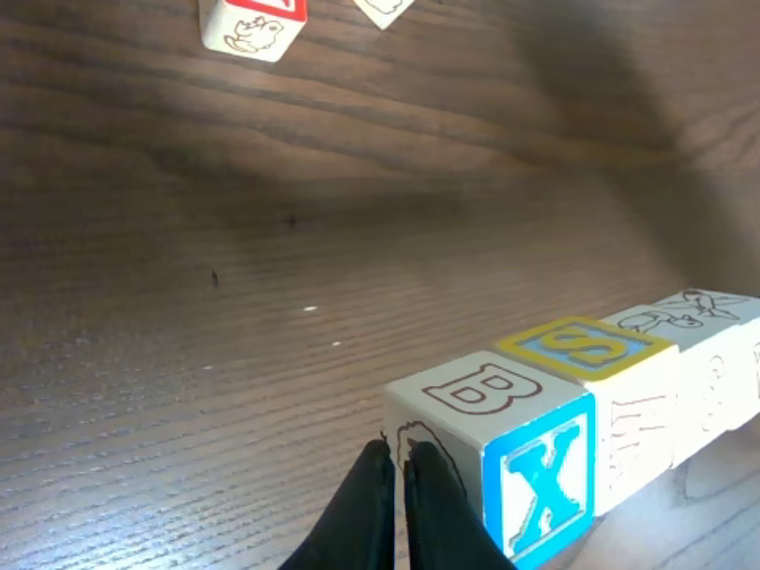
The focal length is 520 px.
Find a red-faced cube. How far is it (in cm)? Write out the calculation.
Location: (254, 22)
Edge pixels: (200, 31), (300, 31)
Size in the image = 300 - 200 = 100 px
Real size ≈ 3.6 cm
Distance from the camera = focal length · real size / size in the image = 520 · 3.6 / 100 = 18.7 cm
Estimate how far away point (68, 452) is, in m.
0.155
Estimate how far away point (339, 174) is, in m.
0.218
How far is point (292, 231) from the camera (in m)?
0.203
